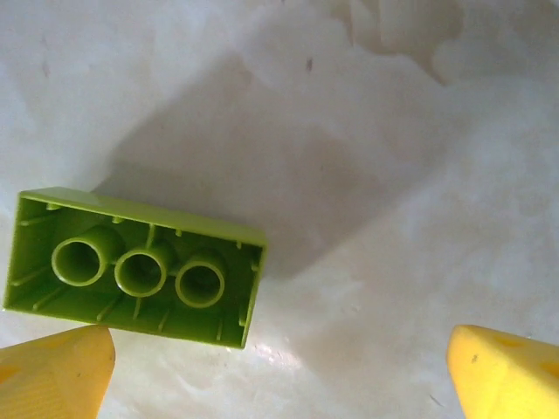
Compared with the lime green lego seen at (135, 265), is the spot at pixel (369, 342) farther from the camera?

Yep

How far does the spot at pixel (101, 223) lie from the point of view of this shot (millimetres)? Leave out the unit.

108

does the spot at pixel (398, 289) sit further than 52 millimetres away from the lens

Yep

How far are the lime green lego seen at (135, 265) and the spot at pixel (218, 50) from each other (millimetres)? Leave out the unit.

71

